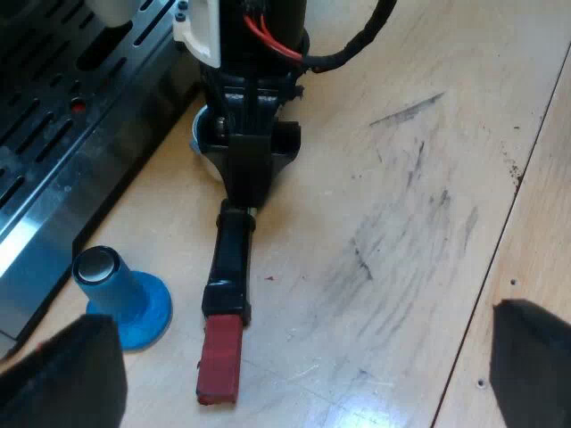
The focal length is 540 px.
I'd like the distance from the camera to the espresso machine at x=62, y=134. Round it. Say it as you would aloud.
Answer: Thirty-five centimetres
Which one is more distant from the lens: the point at x=468, y=413 or the point at x=443, y=103?
Answer: The point at x=443, y=103
I'd like the distance from the camera to the table at x=401, y=223. Round it. Say it as you would aloud.
Answer: Thirty-seven centimetres
